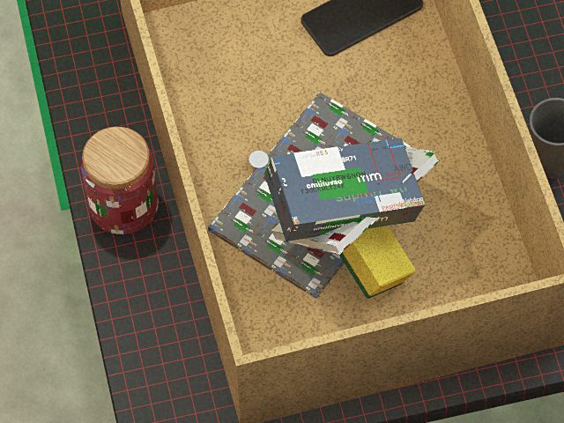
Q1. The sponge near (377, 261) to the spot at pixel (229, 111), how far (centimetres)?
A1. 31cm

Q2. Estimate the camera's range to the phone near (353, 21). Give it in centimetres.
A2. 280cm

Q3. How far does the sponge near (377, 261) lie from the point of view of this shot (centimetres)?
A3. 257cm

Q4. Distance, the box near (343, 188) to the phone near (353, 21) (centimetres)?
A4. 34cm

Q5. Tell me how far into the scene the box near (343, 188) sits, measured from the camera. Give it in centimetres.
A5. 253cm

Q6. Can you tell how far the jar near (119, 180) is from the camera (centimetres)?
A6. 256cm

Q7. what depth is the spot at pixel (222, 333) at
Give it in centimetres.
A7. 247cm

